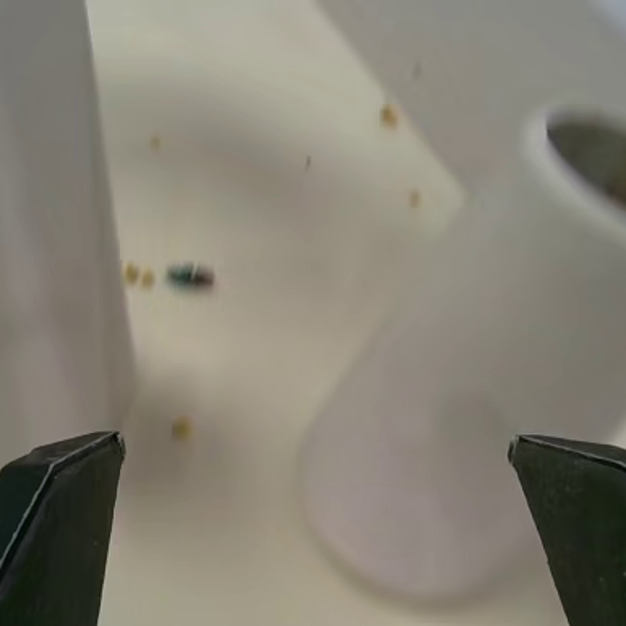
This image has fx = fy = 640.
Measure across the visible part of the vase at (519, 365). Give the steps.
Physical size ≈ 6.3 cm
Opposite edges: (418, 287), (609, 435)
Apparent size = sqrt((609 - 418)^2 + (435 - 287)^2) = 242 px
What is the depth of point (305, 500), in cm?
23.6
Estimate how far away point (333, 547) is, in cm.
22.5
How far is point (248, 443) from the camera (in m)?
0.253
